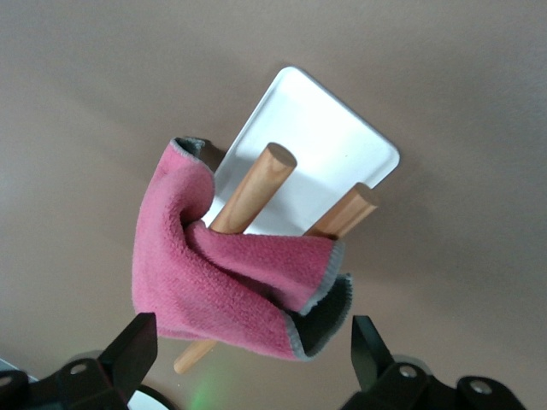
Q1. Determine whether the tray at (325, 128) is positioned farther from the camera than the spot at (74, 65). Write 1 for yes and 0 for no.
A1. 0

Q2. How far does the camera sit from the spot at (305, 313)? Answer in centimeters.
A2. 16.5 cm

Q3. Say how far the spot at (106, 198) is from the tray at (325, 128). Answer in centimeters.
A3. 24.9 cm

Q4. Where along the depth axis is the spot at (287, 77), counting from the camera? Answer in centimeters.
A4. 23.3 cm

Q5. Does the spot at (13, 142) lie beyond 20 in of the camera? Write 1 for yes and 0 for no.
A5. 0

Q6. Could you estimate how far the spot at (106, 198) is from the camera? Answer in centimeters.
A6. 35.3 cm

